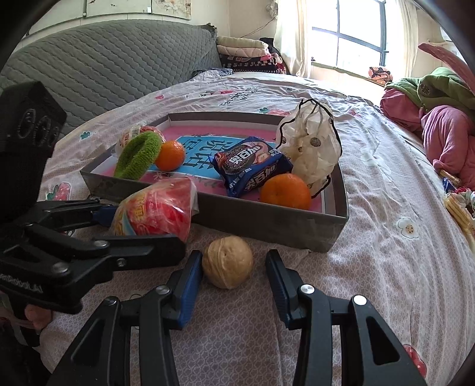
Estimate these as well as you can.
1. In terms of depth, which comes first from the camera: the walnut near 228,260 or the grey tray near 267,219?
walnut
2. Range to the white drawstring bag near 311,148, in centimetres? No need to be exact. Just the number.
13
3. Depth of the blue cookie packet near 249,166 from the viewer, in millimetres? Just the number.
151
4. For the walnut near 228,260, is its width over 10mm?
yes
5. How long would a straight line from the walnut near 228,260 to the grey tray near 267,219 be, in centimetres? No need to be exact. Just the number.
4
